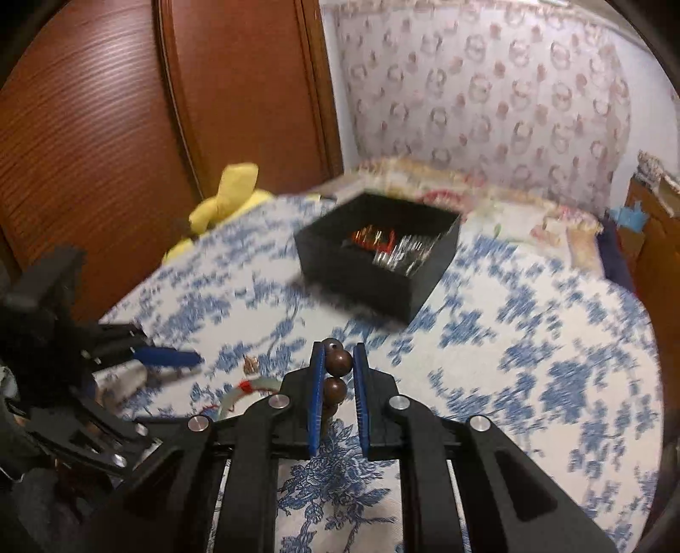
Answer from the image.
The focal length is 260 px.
(1) Find the depth of the spot at 350,139. Tell me briefly.
Solution: 81.7 inches, roughly.
(2) Depth comparison between the spot at 419,139 and the spot at 462,241: which is farther? Tell me briefly.
Solution: I'd go with the spot at 419,139.
(3) Which has the larger depth value, the spot at 276,446 or the spot at 195,83? Tell me briefly.
Solution: The spot at 195,83 is the farther one.
(4) Which is the closer of the two, the spot at 412,127 or the spot at 244,423? Tell me briefly.
Solution: The spot at 244,423, it seems.
